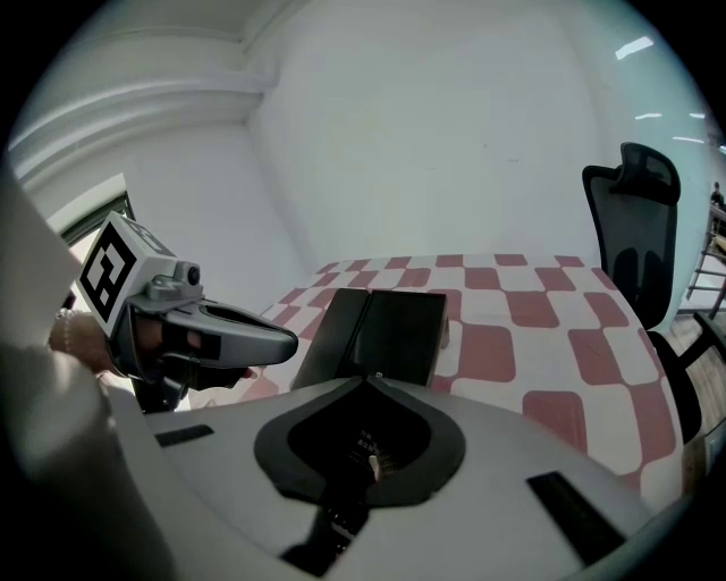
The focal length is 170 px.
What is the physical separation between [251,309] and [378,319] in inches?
56.00

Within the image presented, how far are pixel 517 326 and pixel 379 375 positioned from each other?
0.209m

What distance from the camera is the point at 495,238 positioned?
0.782m

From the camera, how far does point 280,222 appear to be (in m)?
1.413

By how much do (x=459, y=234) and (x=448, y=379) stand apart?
0.920 meters

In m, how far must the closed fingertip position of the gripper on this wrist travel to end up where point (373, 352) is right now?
0.029

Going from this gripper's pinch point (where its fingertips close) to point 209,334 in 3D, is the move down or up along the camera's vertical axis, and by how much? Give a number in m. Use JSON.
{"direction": "up", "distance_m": 0.024}

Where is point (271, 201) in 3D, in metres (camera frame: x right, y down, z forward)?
(-0.826, -0.782, 1.310)

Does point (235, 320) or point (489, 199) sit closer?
point (235, 320)

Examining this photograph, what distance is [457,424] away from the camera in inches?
1.89

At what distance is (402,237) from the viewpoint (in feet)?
3.420

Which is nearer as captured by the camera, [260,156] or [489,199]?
[489,199]

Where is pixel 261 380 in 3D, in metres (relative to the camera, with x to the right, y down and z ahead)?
(-0.171, 0.150, 0.239)

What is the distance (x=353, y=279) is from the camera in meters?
0.463

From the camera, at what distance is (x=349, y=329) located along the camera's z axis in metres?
0.155

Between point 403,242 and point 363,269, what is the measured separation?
65.3cm

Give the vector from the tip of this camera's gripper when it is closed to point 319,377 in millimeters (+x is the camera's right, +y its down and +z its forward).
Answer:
(-33, 24, 33)

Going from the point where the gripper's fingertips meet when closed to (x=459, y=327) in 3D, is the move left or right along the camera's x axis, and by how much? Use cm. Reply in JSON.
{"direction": "right", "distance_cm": 14.1}

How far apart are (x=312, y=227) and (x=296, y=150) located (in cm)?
59.3

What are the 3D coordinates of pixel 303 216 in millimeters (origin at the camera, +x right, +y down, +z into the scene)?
(-499, -596, 1281)

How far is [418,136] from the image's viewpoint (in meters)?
0.673

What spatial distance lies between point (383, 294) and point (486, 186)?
926 mm

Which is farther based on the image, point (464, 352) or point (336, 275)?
point (336, 275)

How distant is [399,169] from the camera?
81.1 centimetres

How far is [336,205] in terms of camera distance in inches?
43.79

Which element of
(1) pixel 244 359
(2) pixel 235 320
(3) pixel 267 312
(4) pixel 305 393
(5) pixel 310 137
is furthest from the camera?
(5) pixel 310 137

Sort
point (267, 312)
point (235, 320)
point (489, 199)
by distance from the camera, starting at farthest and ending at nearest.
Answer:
point (489, 199) > point (267, 312) > point (235, 320)
